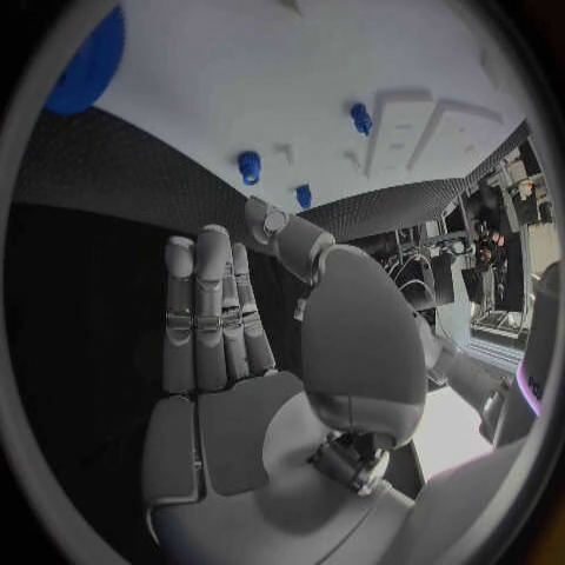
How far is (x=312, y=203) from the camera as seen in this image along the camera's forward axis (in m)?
0.25

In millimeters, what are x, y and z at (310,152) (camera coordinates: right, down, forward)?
(33, -104, 138)

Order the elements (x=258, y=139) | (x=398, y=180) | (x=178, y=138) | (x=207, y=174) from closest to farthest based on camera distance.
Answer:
(x=178, y=138)
(x=258, y=139)
(x=207, y=174)
(x=398, y=180)

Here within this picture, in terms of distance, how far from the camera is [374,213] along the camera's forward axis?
33.2cm

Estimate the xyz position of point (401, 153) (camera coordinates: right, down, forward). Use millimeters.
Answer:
(139, -116, 123)

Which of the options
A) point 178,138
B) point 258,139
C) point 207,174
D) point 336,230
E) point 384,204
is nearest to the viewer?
point 178,138

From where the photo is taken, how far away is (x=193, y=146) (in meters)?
0.10

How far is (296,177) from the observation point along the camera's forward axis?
0.18 meters

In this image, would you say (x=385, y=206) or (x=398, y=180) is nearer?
(x=398, y=180)

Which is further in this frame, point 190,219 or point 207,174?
point 190,219

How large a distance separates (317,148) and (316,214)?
7.05 inches

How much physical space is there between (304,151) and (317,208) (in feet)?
0.50

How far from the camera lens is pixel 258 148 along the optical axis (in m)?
0.12

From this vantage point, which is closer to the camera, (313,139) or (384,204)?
(313,139)

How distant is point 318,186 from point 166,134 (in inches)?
7.32

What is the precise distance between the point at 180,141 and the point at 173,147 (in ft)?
0.04

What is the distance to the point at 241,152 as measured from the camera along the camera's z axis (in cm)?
12.5

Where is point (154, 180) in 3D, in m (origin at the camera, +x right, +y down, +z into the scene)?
(-0.127, -0.084, 0.123)

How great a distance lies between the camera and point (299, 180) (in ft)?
0.61

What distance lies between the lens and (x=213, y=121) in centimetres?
8.8

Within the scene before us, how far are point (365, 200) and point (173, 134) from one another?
30.6cm

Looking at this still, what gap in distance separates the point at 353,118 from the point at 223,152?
0.368ft

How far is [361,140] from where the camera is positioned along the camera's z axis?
121 millimetres
